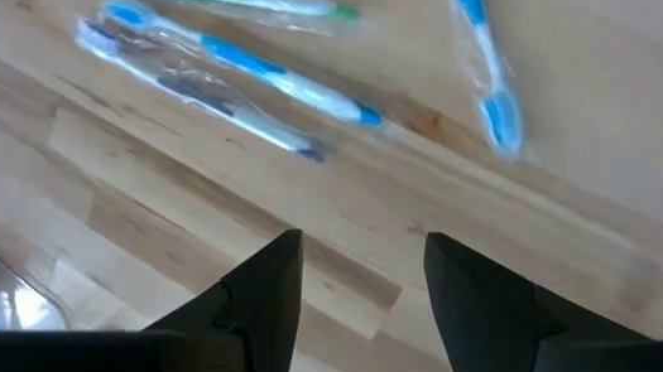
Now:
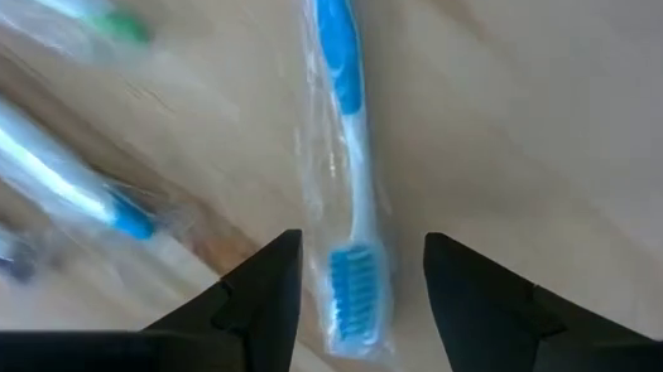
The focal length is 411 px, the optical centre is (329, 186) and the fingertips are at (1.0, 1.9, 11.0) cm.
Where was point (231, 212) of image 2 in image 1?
[420, 98]
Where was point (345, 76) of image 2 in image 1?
[471, 4]
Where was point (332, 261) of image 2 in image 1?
[486, 102]
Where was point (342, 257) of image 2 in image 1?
[491, 101]
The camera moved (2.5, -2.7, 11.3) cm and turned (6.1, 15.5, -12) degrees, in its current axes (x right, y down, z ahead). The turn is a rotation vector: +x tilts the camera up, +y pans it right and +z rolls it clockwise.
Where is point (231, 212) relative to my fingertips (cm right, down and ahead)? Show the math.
In image 1: (420, 98)
Lens distortion: small
With the camera's turn undone = (420, 98) rotated by (-6.1, -15.5, 12) degrees = (319, 153)
Disparity in x = 319 - 231 = 88 px
Pixels from centre = 319 - 329 = -10 px
Depth = (focal length * move right - pixels from centre * move ahead) / disparity = (411 * 2.5 - (-10) * 11.3) / 88 = (1027.5 - (-113)) / 88 = 1140.5 / 88 = 13.0 cm
Right of the camera = (x - centre x) * depth / focal length = (231 - 329) * 13.0 / 411 = -3.1 cm
Down from the camera = (y - centre y) * depth / focal length = (212 - 186) * 13.0 / 411 = 0.8 cm
Offset = (right, down, depth) - fingertips = (-3.1, 0.8, 13.0) - (1.0, 1.9, 11.0) = (-4.1, -1.1, 2.0) cm
Would closing now pinch that exact spot? no
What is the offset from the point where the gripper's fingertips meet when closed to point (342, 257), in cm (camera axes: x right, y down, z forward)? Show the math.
In image 1: (491, 101)
Lens distortion: small
With the camera's turn undone = (491, 101) rotated by (-6.1, -15.5, 12) degrees = (380, 171)
Disparity in y = 171 - 257 = -86 px
Pixels from centre = 171 - 186 = -15 px
Depth = (focal length * move down - pixels from centre * move ahead) / disparity = (411 * (-2.7) - (-15) * 11.3) / (-86) = (-1109.7 - (-169.5)) / (-86) = -940.2 / (-86) = 10.9 cm
Right of the camera = (x - centre x) * depth / focal length = (342 - 329) * 10.9 / 411 = 0.3 cm
Down from the camera = (y - centre y) * depth / focal length = (257 - 186) * 10.9 / 411 = 1.9 cm
Offset = (right, down, depth) - fingertips = (0.3, 1.9, 10.9) - (1.0, 1.9, 11.0) = (-0.7, 0.0, -0.1) cm
Would closing now pinch that exact spot? yes
